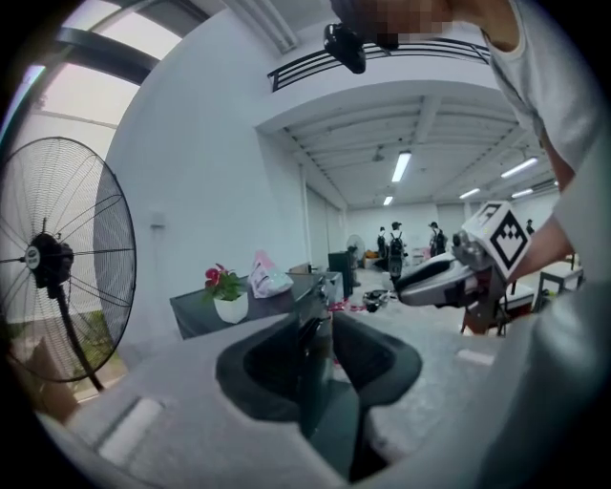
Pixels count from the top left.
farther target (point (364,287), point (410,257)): Point (410,257)
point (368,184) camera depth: 353 cm
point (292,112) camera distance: 112 cm
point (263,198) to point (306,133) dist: 120 cm
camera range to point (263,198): 141 cm
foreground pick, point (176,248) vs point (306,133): Point (176,248)
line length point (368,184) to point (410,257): 300 cm
